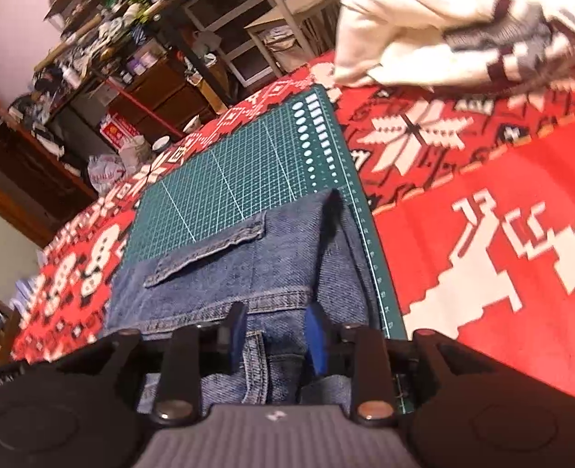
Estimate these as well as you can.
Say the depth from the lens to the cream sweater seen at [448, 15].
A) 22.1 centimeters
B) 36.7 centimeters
A)
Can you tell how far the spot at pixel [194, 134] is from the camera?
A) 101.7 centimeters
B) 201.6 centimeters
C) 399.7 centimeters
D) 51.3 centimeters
D)
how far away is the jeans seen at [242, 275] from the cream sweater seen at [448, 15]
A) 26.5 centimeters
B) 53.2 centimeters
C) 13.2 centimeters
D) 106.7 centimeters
A)
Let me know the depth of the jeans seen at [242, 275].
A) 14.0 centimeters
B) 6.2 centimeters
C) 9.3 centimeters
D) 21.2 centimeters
D)
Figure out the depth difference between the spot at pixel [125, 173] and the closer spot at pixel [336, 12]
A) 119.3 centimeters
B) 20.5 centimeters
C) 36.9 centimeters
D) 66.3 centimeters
D)
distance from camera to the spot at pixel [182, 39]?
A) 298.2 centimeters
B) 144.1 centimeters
B)
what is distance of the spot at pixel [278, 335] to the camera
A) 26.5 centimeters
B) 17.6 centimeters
B)
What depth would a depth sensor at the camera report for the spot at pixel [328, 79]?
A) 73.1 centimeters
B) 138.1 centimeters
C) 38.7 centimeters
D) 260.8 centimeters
C)
